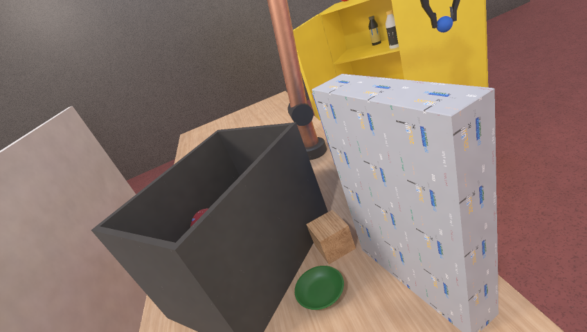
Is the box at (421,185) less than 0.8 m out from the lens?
yes
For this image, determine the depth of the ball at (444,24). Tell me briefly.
Around 0.798 m.
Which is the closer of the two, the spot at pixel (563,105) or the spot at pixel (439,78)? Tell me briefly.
The spot at pixel (439,78) is closer to the camera.
